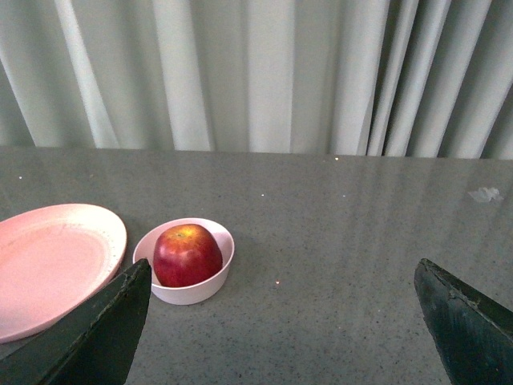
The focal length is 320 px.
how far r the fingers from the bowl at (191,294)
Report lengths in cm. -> ~27.5 cm.
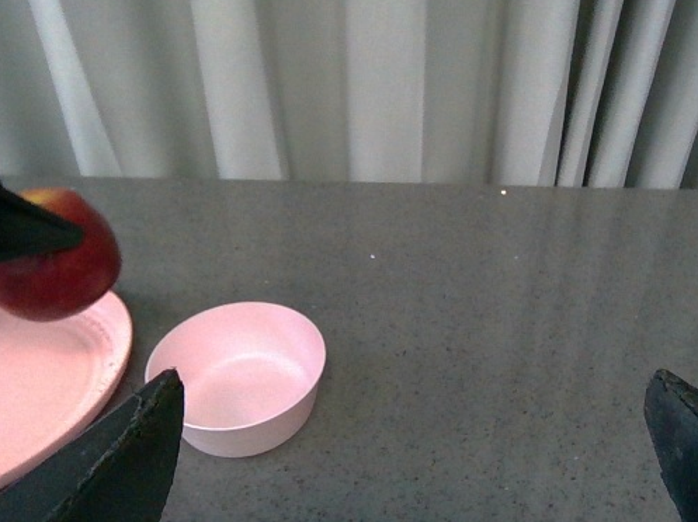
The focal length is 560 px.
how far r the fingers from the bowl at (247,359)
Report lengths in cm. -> ~36.5 cm.
